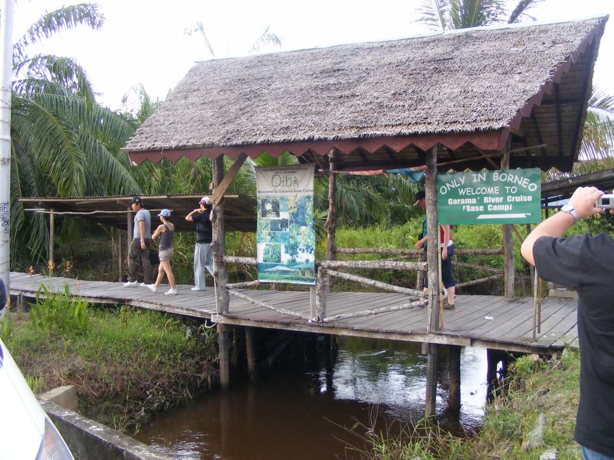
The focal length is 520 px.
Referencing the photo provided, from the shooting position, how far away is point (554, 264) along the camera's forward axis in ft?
7.00

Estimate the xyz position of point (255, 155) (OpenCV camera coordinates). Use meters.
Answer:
(-0.64, -0.92, 6.43)

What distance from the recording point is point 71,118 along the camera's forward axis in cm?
1434

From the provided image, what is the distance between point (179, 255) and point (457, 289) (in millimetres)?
6966

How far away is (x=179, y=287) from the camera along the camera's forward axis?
34.9 ft

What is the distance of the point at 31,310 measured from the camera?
734 cm

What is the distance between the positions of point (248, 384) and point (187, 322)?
1472mm

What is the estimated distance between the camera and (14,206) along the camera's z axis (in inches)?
543

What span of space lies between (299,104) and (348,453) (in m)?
4.38

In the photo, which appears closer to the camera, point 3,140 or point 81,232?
point 3,140

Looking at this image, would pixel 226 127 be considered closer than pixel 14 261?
Yes

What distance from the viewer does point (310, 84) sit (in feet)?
24.5

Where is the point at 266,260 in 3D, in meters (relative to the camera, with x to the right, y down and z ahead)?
(-0.53, 0.41, 6.87)

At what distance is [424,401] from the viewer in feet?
24.1

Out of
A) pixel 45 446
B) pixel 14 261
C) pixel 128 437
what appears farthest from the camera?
pixel 14 261

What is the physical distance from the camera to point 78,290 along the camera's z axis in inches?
352

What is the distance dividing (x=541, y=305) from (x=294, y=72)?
522 cm

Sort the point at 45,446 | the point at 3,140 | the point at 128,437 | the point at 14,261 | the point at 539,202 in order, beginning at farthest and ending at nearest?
the point at 14,261
the point at 3,140
the point at 539,202
the point at 128,437
the point at 45,446

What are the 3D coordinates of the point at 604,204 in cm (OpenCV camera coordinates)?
(126, -11, 219)

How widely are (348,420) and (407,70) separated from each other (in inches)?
188

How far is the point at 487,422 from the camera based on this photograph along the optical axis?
4.52 metres

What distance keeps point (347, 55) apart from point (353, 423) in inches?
220

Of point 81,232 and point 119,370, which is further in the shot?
point 81,232
